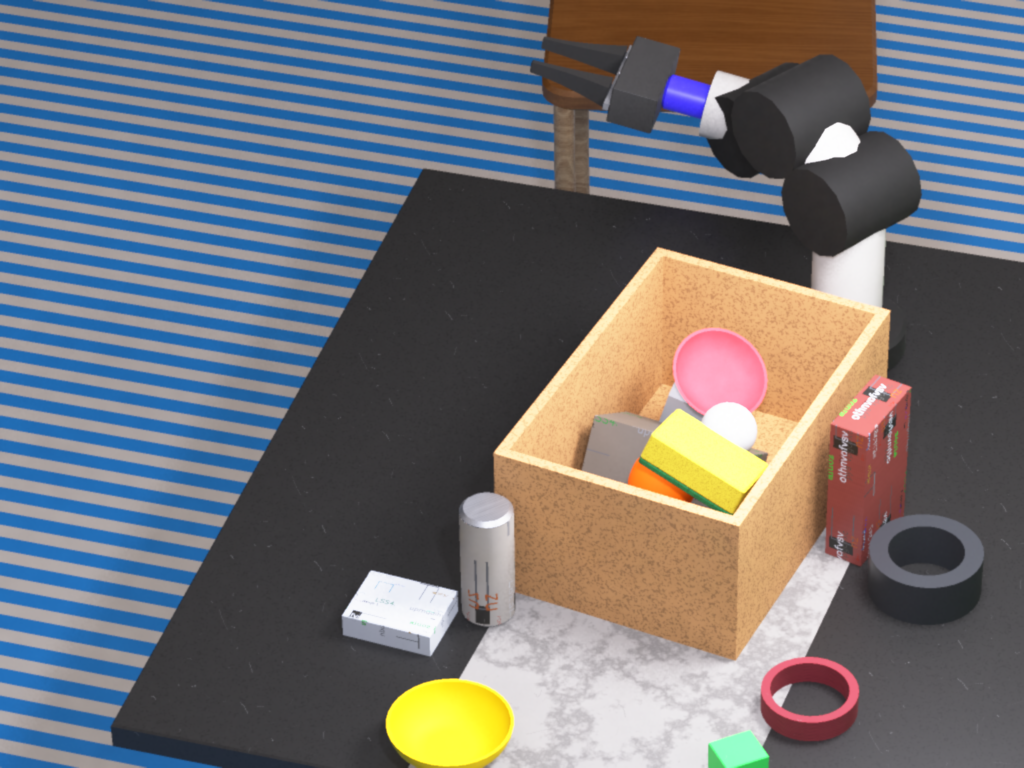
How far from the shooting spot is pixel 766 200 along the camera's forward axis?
565.0 centimetres

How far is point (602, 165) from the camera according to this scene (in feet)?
18.795

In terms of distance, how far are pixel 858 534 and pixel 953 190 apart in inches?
74.48

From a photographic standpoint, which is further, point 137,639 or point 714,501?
point 137,639

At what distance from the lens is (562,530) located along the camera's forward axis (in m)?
3.767

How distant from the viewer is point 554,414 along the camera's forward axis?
3841mm

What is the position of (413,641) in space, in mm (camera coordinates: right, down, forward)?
(-96, 251, 3768)

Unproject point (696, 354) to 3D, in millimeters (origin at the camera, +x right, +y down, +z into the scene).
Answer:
(188, -30, 3945)

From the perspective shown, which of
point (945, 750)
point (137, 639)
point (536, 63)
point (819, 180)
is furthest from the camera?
point (137, 639)

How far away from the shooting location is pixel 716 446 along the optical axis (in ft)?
12.352

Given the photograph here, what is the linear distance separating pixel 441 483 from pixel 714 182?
5.865 feet

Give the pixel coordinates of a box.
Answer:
[400,613]

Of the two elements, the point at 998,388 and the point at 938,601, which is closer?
the point at 938,601

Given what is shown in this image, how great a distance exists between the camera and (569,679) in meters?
3.742

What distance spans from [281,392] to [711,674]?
5.451 feet

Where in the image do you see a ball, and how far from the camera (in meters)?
(732,424), 3.805 meters

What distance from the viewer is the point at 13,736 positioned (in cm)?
475.9

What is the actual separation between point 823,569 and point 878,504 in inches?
3.37

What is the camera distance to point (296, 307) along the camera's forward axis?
545.9 centimetres
